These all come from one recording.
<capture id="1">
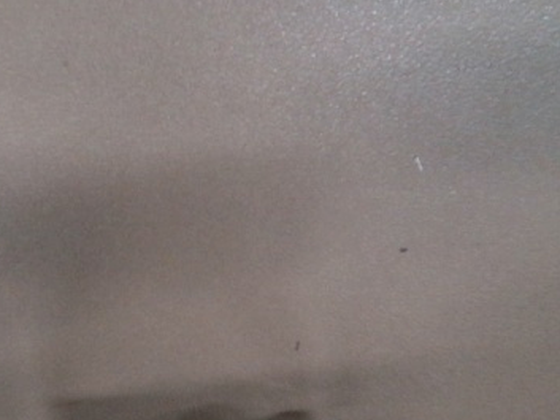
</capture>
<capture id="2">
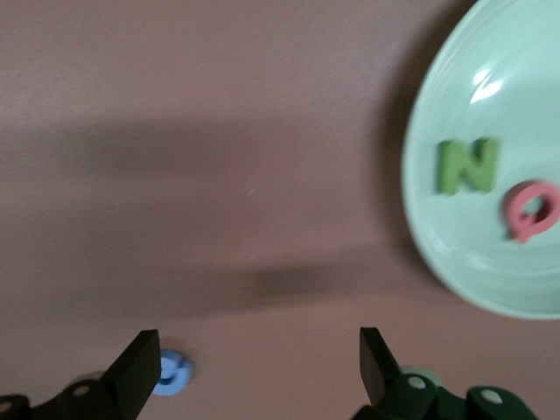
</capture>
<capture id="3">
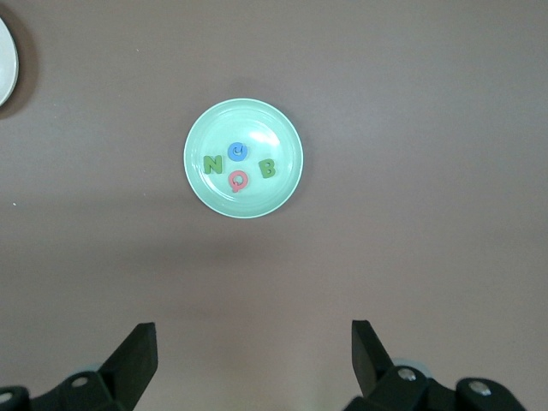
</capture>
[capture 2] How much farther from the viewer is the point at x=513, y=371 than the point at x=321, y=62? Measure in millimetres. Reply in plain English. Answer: I'd say 64 mm.
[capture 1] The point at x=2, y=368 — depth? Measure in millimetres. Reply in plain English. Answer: That's 153 mm.
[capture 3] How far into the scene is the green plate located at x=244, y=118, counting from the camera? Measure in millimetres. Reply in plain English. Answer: I'd estimate 561 mm.
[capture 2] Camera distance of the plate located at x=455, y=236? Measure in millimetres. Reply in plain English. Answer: I'd say 203 mm.
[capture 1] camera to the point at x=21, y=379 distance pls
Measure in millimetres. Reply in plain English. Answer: About 154 mm.
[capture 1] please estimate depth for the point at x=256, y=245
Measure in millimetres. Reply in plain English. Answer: About 155 mm from the camera.
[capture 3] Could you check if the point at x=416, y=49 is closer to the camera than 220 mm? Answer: No.
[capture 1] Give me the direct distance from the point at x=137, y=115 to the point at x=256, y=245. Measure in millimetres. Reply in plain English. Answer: It comes to 44 mm.
